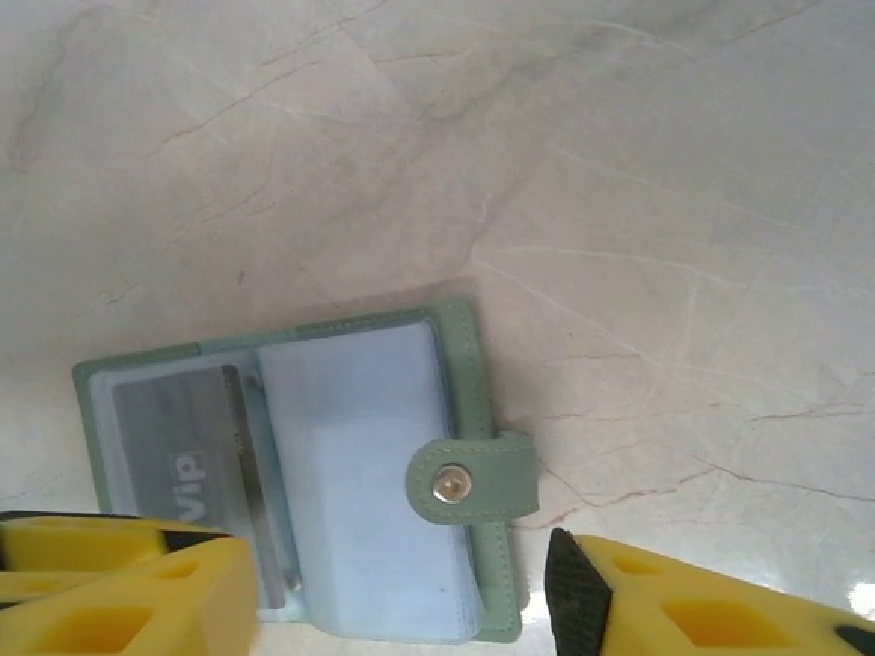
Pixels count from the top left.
On which side, left or right, of the fingers is the card holder near column 356, row 478? I'm going with left.
How far is the grey credit card near column 183, row 471 from the end of the gripper fingers? No need to be exact. Around 14 cm to the grey credit card near column 183, row 471.
If I'm looking through this camera, how far away is the card holder near column 356, row 478? No need to be exact. About 19 cm from the camera.
